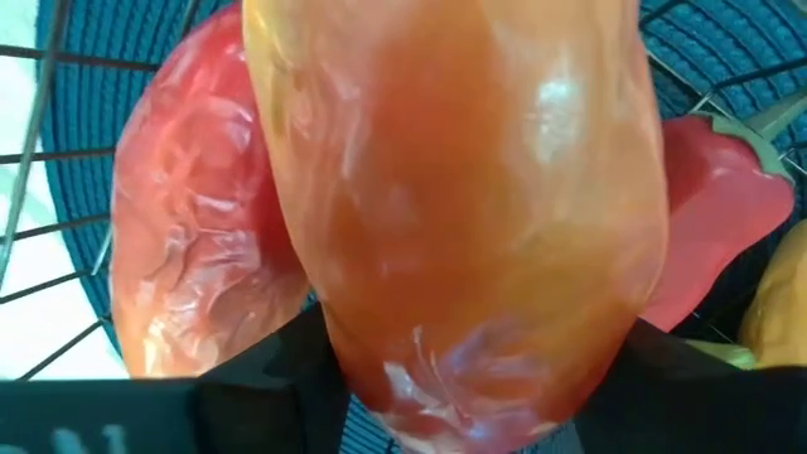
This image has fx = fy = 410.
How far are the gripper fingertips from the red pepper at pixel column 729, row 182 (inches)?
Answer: 3
